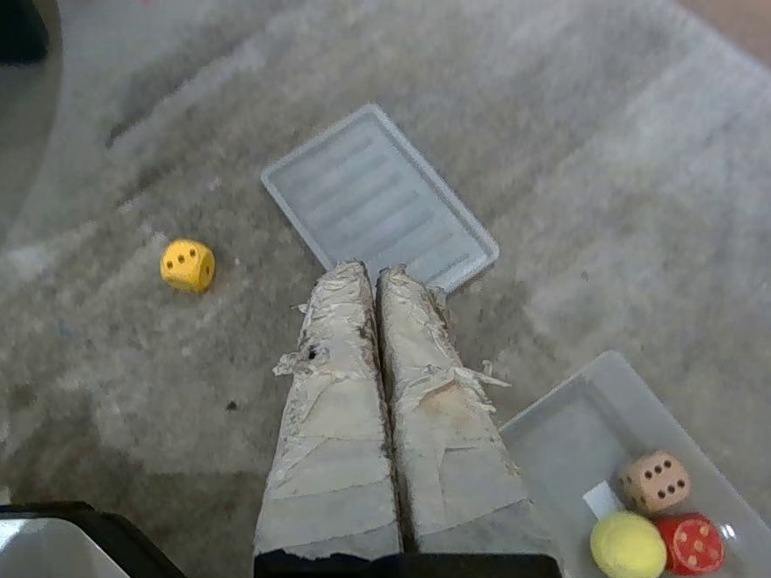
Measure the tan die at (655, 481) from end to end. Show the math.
Real size: about 6.2 cm
Opposite edges: (624, 497), (683, 468)
Size in the image = sqrt((683 - 624)^2 + (497 - 468)^2) = 66 px
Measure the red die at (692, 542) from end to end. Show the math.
Real size: about 5.3 cm
Opposite edges: (667, 550), (721, 535)
Size in the image = sqrt((721 - 667)^2 + (550 - 535)^2) = 56 px
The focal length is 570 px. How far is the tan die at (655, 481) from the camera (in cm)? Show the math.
Distance from the camera = focal length * real size / size in the image = 570 * 6.2 / 66 = 53.5 cm
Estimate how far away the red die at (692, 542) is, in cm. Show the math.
Distance from the camera = focal length * real size / size in the image = 570 * 5.3 / 56 = 53.9 cm
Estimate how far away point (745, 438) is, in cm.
58.8
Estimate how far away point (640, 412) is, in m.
0.57
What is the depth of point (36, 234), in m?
0.74
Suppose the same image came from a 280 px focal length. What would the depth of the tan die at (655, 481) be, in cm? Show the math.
Distance from the camera = focal length * real size / size in the image = 280 * 6.2 / 66 = 26.3 cm
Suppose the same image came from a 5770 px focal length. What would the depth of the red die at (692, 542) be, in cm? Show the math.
Distance from the camera = focal length * real size / size in the image = 5770 * 5.3 / 56 = 546.1 cm
